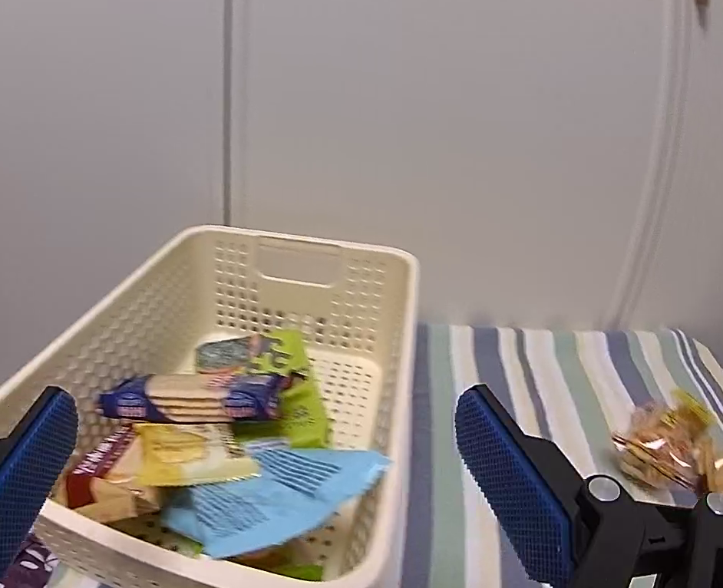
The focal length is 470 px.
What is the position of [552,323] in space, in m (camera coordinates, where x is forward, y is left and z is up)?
(0.485, -0.210, -0.034)

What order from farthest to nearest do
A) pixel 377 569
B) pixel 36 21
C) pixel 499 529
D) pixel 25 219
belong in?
pixel 25 219 → pixel 36 21 → pixel 499 529 → pixel 377 569

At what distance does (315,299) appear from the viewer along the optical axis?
386 millimetres

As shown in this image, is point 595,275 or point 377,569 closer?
point 377,569

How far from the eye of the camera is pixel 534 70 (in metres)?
0.365

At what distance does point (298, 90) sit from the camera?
36.7 cm

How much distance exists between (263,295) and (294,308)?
28 millimetres

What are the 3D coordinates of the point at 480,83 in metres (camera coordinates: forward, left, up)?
(0.370, -0.109, 0.175)

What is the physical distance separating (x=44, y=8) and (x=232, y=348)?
0.360m

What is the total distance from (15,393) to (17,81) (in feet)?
1.115

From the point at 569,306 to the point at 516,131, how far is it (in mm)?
197

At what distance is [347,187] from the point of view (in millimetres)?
409

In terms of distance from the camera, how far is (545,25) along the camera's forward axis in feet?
1.135

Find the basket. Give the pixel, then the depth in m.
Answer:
[402,340], 0.271 m

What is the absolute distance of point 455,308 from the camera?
18.52 inches

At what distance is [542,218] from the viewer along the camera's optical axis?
431 millimetres

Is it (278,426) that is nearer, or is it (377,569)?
(377,569)

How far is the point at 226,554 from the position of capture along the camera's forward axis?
14.0cm
